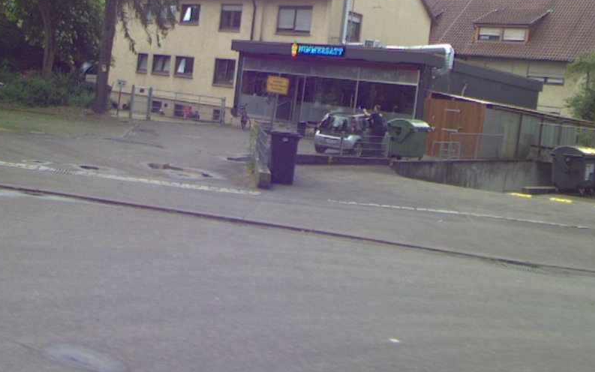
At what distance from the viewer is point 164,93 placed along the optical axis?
40481 mm

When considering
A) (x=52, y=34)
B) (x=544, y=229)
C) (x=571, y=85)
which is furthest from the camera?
(x=571, y=85)

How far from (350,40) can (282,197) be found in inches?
910

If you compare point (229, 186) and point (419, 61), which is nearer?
point (229, 186)

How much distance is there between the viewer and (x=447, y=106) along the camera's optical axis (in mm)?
29296

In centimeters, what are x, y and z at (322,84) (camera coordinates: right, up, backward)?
(110, 444, -3359)

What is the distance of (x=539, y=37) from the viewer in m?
51.5

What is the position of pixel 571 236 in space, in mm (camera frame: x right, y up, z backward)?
(4459, -774, -12689)

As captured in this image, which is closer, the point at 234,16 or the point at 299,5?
the point at 299,5

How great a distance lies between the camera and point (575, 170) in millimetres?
23069

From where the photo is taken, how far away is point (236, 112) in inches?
1416

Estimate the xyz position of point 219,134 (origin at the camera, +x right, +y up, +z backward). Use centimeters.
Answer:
(-314, 198, -2933)

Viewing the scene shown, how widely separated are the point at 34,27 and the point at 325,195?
23.9 m

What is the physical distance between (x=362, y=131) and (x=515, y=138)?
8.49 metres

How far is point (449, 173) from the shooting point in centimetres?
2621

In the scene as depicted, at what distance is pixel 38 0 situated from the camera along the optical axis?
3042cm

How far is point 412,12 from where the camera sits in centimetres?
3917

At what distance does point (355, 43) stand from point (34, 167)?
2204cm

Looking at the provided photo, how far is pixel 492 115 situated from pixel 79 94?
17165mm

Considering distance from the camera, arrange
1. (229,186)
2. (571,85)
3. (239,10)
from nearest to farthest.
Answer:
(229,186) < (239,10) < (571,85)

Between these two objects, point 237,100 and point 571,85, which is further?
point 571,85

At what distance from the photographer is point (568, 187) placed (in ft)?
76.5

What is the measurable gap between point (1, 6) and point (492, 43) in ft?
115
